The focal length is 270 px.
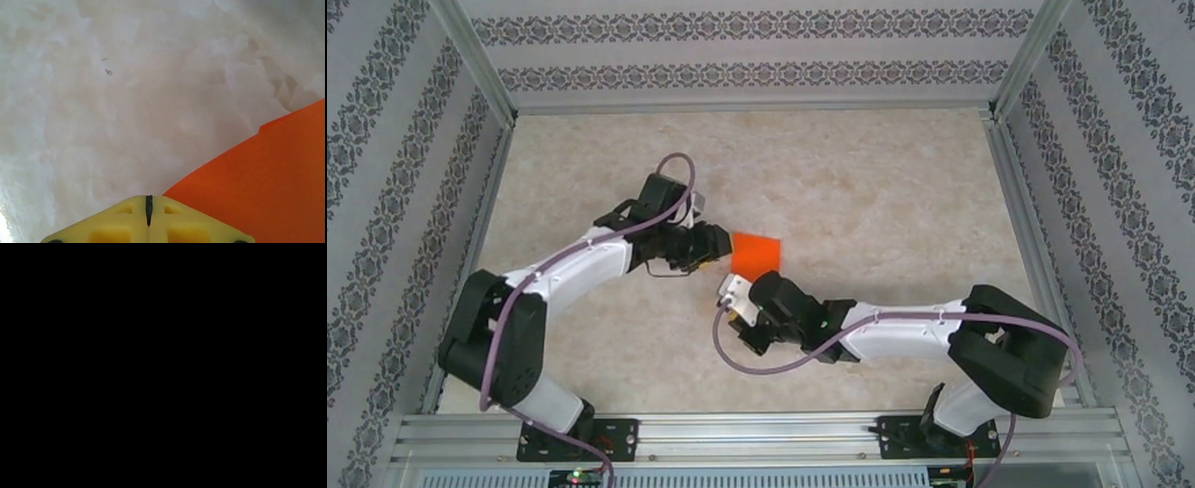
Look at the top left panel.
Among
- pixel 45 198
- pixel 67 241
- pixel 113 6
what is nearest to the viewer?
pixel 67 241

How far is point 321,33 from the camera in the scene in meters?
0.200

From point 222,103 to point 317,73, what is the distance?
0.073 metres

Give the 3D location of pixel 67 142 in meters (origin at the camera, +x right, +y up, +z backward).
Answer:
(-0.056, -0.012, -0.156)

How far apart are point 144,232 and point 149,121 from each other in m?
0.101

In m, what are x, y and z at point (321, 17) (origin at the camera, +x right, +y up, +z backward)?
(0.120, 0.078, -0.205)

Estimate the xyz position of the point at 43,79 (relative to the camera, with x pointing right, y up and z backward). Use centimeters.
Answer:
(-7.5, 2.7, -16.7)

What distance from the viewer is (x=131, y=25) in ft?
0.612

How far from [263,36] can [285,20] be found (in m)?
0.024

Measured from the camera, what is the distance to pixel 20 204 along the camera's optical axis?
143 millimetres

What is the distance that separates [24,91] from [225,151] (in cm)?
12.8

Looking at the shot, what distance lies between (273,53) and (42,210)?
0.580 feet

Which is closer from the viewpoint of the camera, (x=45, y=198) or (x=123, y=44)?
(x=45, y=198)

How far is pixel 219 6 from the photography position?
7.85 inches

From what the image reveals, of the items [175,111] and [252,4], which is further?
[252,4]

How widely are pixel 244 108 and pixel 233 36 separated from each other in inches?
2.16

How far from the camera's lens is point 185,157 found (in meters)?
0.160

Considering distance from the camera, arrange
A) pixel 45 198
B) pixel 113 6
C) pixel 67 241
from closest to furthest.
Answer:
pixel 67 241 < pixel 45 198 < pixel 113 6

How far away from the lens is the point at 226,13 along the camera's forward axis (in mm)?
198

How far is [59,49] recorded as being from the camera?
175 mm

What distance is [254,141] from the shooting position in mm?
165

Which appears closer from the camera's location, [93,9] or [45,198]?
[45,198]

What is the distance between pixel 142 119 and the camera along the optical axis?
6.50 inches
